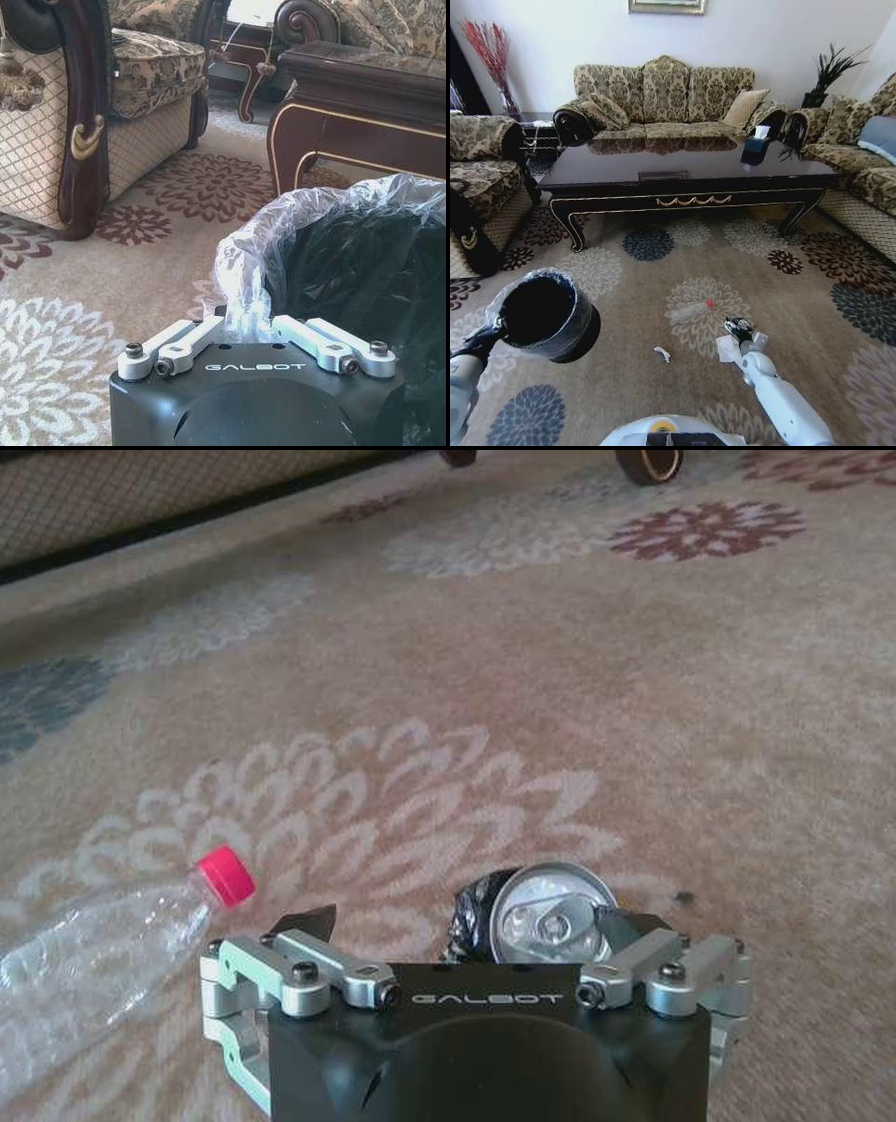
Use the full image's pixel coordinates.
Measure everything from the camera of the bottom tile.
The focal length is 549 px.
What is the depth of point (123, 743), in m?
0.53
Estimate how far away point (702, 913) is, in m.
0.25
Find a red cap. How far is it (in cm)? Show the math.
Position in the image: (226, 876)
Edge pixels: (210, 852), (244, 900)
Size in pixels = sqrt((244 - 210)^2 + (900 - 852)^2) = 59 px
True size ≈ 3.1 cm
Distance from the camera = focal length * true size / size in pixels = 549 * 3.1 / 59 = 28.8 cm
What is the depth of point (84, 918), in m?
0.26
